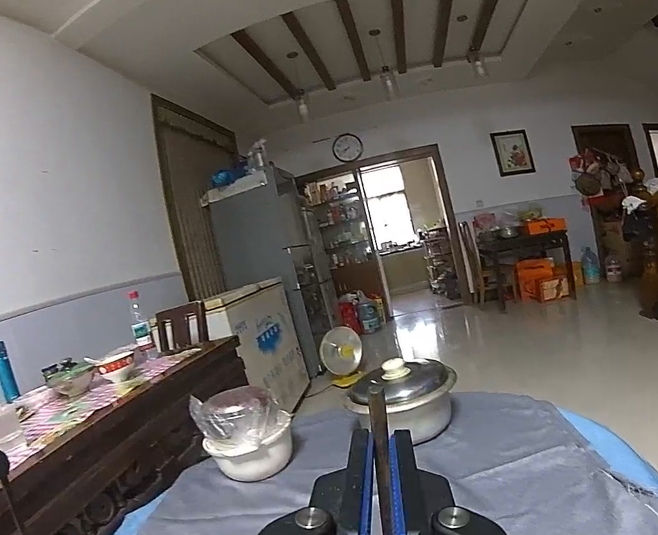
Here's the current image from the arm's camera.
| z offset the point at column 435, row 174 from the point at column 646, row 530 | 4.61 metres. |
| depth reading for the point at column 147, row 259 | 2.44 metres. |
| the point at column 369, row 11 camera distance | 2.70 metres. |
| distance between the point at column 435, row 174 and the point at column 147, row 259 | 3.69 metres. |
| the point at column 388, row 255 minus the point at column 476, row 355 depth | 2.56 metres. |
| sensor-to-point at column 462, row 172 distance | 4.67 metres. |
